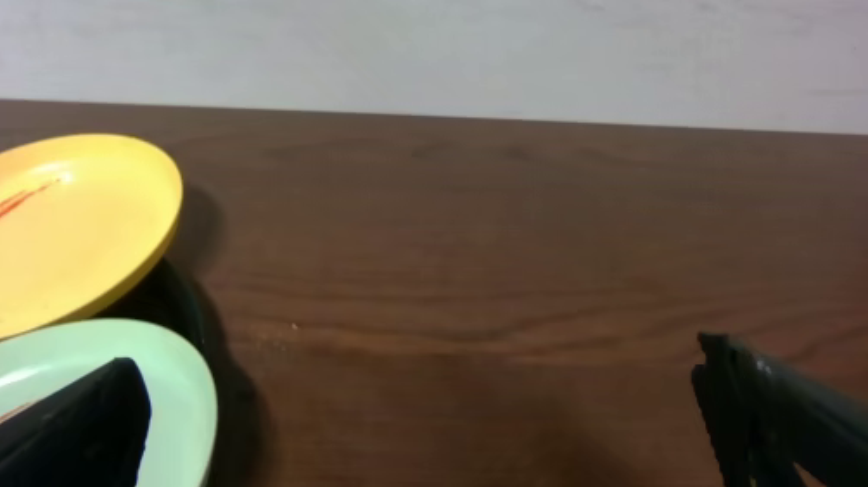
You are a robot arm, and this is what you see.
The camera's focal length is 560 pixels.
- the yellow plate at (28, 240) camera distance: 36.0 centimeters
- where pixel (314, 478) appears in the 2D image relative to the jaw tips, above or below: below
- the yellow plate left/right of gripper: left
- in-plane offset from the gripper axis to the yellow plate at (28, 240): 24.7 centimeters to the left / 10.9 centimeters down
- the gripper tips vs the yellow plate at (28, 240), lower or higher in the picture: lower
